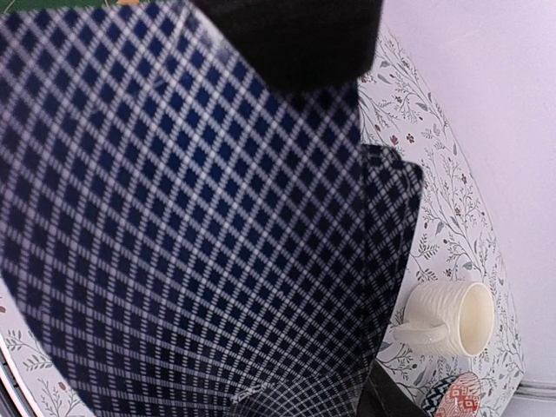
Question: closest to cam between pixel (477, 142) and pixel (326, 389)?
Answer: I'd say pixel (326, 389).

Question: Is pixel (479, 327) at a shallower depth than pixel (441, 59)? True or false?
Answer: true

Question: Which has more distance from the camera: pixel (435, 393) or pixel (408, 81)?
Answer: It would be pixel (408, 81).

Question: So how far away from us is pixel (420, 347) in this picture?
Answer: 30.6 cm from the camera.

